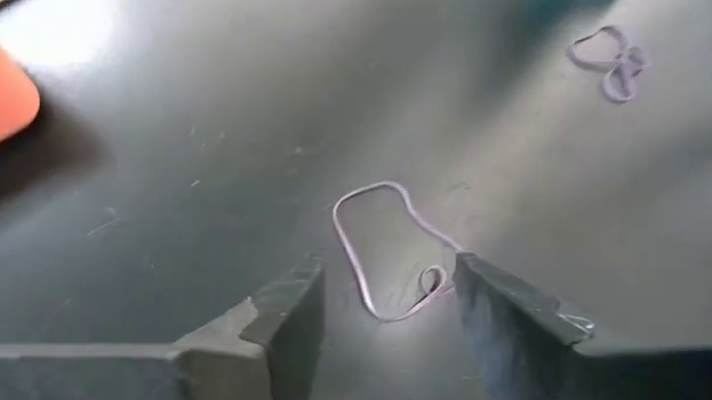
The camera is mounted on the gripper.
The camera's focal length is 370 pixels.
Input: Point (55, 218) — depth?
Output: The depth is 23 cm.
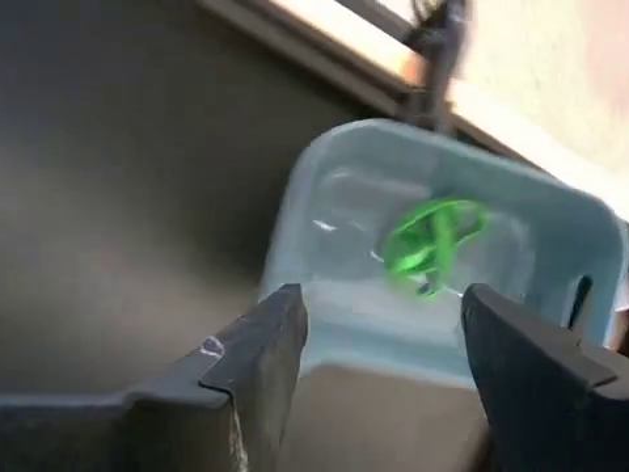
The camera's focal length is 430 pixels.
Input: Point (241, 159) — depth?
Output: The depth is 23 cm.
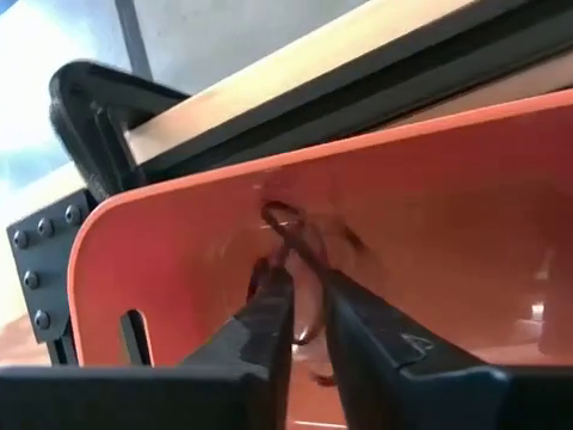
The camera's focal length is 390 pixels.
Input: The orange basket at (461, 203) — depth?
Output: The depth is 12 cm.
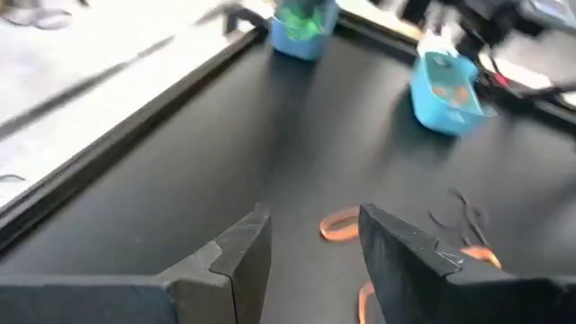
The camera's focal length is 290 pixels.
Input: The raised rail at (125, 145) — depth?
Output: The depth is 34 cm.
